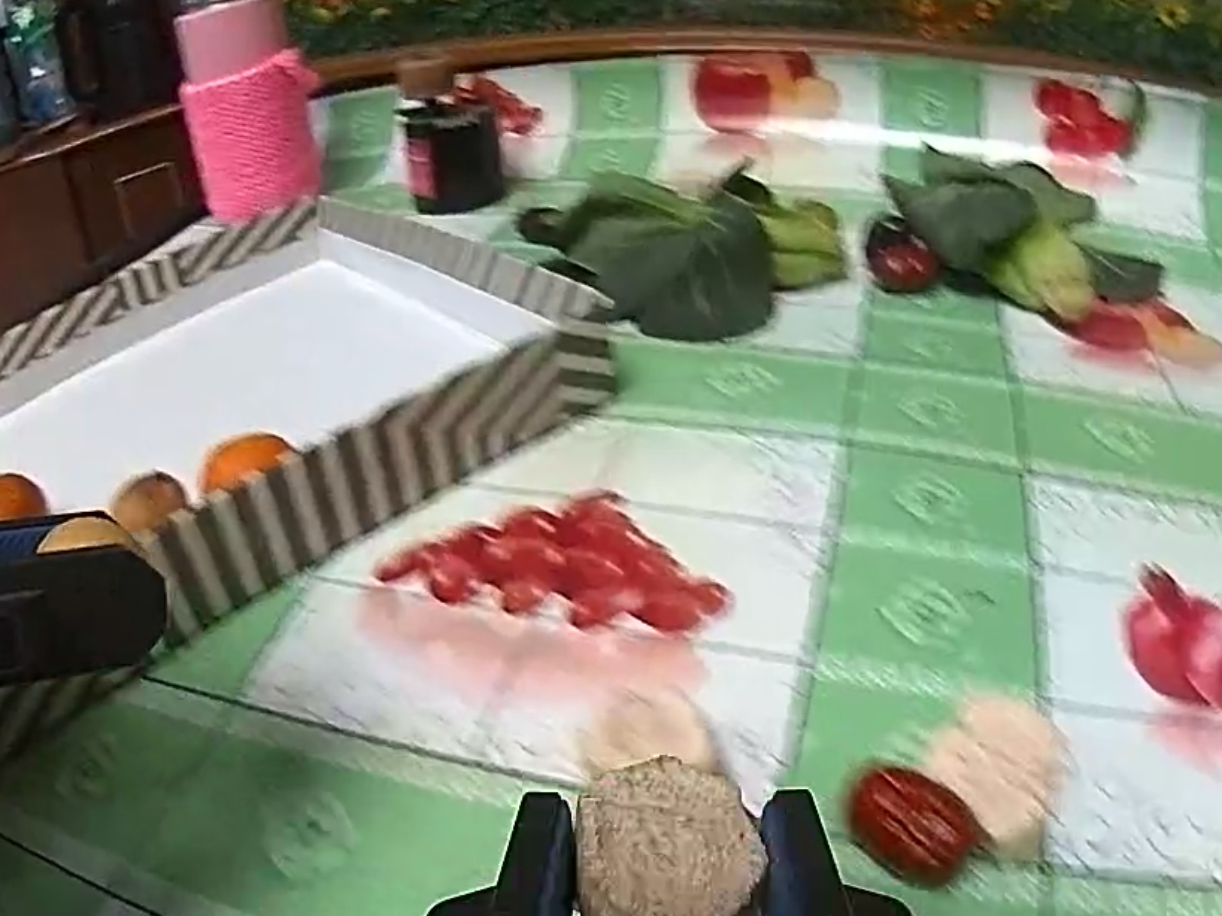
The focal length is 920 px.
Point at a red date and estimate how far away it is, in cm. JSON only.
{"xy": [915, 822], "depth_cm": 16.7}
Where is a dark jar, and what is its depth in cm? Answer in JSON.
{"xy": [452, 151], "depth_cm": 45.9}
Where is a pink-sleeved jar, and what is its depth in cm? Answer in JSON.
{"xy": [243, 106], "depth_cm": 45.6}
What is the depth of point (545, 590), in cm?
24.1
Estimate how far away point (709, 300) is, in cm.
35.5
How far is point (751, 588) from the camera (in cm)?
23.8
